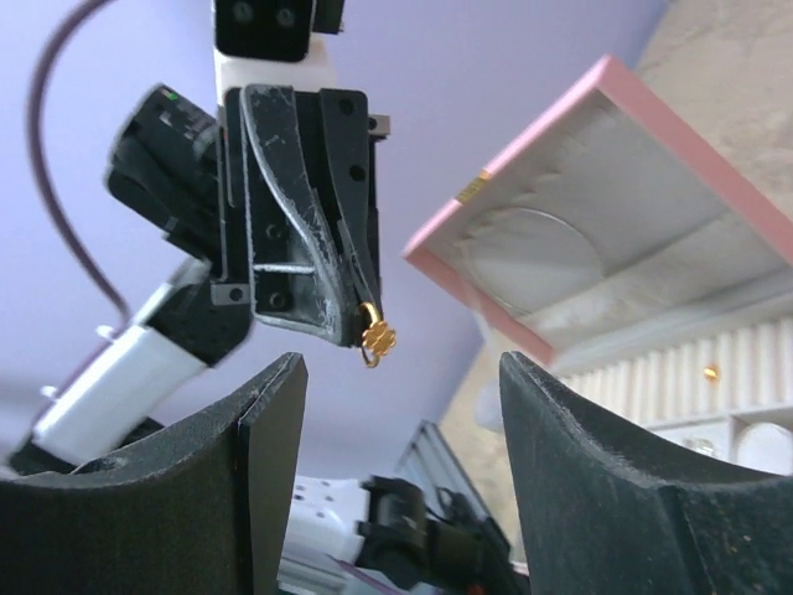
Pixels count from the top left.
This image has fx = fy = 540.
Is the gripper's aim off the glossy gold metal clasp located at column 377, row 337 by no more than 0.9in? Yes
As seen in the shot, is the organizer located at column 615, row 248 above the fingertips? Yes.
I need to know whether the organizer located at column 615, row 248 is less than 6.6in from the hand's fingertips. No
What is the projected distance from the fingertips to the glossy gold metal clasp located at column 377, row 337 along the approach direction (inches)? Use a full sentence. The approach depth from the fingertips to the glossy gold metal clasp located at column 377, row 337 is about 0.6in.
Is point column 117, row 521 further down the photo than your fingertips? Yes.
